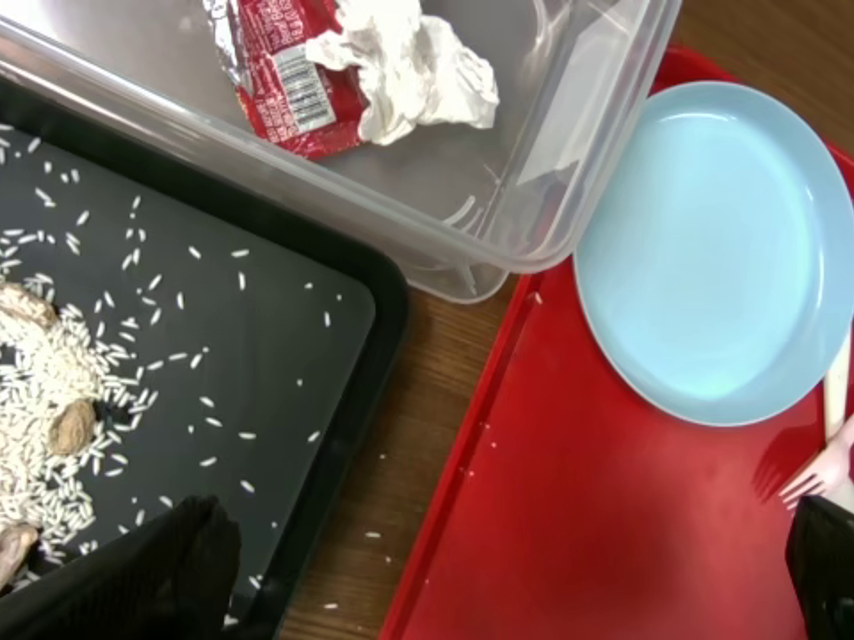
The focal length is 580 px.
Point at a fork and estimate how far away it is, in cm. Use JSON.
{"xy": [822, 473], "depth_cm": 32.8}
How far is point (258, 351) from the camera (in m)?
0.25
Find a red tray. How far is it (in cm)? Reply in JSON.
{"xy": [605, 530], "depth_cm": 30.6}
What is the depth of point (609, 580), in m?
0.31
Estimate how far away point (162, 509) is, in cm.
23.7
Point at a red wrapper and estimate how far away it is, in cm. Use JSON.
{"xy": [305, 105], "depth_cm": 24.4}
